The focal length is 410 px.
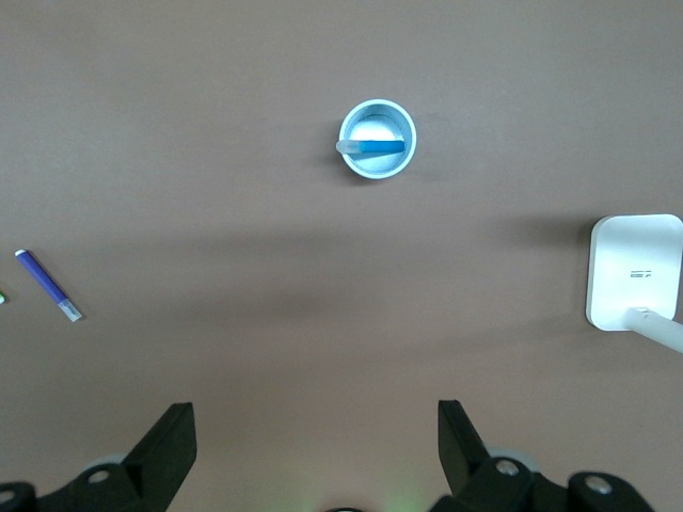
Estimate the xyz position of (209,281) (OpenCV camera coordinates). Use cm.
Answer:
(-20.2, 3.5, 61.9)

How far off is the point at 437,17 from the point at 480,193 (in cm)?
23.9

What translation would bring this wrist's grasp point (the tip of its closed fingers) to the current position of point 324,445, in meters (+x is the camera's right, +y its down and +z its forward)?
(-0.020, 0.246, 0.507)

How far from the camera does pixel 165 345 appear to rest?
2.112 ft

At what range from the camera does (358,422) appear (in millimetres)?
660

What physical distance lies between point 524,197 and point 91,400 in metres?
0.74

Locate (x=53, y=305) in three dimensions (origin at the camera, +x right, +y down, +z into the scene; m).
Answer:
(-0.451, 0.074, 0.636)

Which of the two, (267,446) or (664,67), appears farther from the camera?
(267,446)

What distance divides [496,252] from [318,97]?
0.33 m

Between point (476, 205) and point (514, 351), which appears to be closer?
point (476, 205)

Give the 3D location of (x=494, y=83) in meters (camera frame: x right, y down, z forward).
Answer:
(0.201, -0.233, 0.549)

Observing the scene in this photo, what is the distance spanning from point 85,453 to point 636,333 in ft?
2.97

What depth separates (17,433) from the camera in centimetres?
68.8

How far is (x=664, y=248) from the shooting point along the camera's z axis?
0.57 metres

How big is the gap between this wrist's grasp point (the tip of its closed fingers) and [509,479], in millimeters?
83

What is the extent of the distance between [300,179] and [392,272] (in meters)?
0.19

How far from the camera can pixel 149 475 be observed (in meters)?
0.12

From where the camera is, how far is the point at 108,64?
1.836 feet

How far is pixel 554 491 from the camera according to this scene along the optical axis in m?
0.10

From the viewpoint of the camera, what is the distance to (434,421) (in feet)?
2.15

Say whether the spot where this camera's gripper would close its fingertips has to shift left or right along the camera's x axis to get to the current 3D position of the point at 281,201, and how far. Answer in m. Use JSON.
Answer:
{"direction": "left", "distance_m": 0.079}

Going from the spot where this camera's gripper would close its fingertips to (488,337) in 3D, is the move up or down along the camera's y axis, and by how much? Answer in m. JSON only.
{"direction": "down", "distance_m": 0.061}

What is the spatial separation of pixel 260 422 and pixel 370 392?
18.6 cm

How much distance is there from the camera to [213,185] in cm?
59.0
